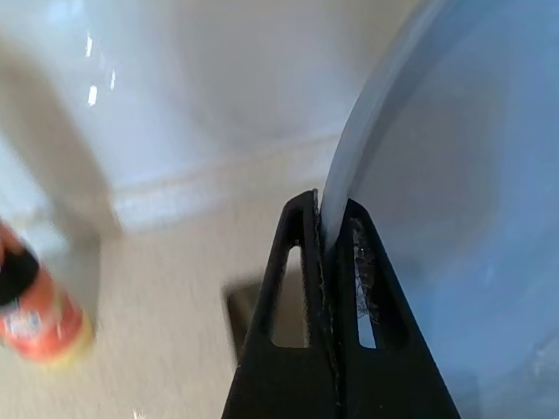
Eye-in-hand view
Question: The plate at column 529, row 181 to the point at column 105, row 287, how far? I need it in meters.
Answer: 0.361

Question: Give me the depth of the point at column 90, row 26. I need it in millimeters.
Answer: 337

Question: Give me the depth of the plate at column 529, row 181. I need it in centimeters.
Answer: 18.6

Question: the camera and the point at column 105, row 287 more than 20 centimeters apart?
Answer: yes

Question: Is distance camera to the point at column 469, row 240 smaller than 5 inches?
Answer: no

